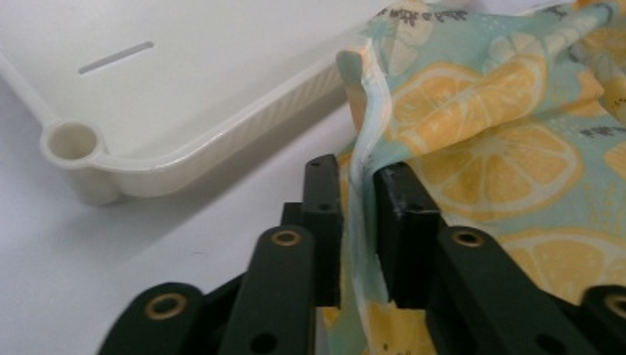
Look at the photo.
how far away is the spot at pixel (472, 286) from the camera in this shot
59mm
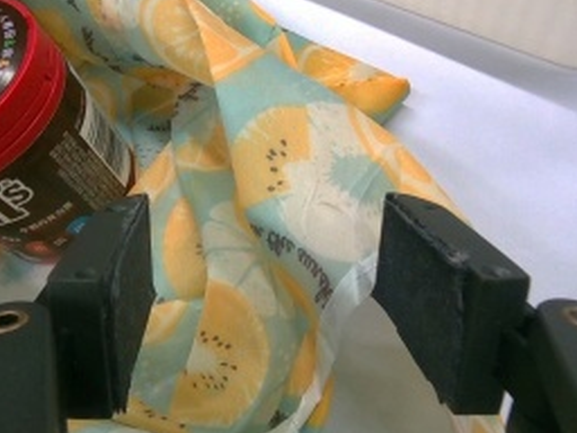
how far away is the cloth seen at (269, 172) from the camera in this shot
110mm
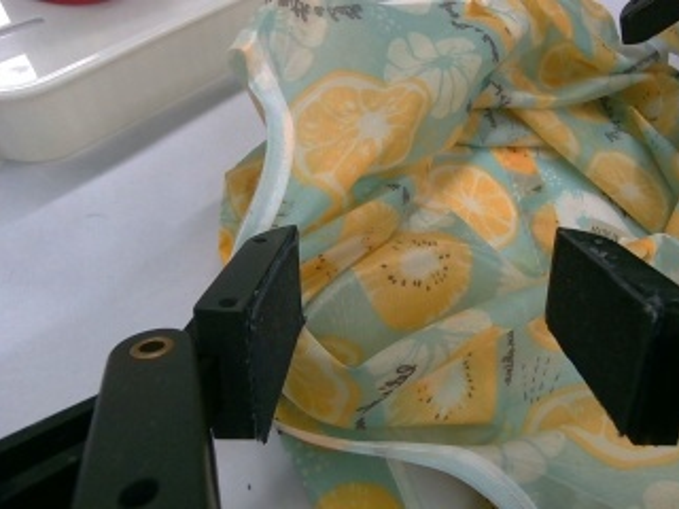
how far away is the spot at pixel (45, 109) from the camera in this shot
161mm
